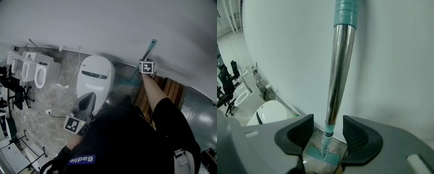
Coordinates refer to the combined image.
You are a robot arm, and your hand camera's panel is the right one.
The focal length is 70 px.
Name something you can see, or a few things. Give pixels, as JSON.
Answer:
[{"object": "mop", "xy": [340, 74]}]

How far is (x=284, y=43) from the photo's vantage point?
187mm

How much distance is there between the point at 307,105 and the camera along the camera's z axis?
1.247 feet

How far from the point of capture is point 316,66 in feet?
0.563

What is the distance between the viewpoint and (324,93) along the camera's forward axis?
22.2 centimetres

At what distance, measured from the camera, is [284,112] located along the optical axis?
400 millimetres

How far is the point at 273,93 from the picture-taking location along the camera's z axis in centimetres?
117.0

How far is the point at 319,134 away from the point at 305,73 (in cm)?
67.0

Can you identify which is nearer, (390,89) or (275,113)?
(390,89)

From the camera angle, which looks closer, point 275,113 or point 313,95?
point 313,95

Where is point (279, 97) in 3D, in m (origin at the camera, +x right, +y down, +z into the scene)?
(-0.742, 0.177, 0.951)

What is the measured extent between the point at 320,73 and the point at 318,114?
0.280 meters

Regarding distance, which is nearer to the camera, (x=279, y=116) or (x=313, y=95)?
(x=313, y=95)

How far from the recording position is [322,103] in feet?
0.887

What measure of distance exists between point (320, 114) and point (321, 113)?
0.024 m

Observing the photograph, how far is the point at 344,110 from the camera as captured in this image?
8.29 inches

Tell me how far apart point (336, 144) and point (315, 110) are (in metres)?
0.556

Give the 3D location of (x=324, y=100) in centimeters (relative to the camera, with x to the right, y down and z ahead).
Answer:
(-0.4, 5.4, 25.1)
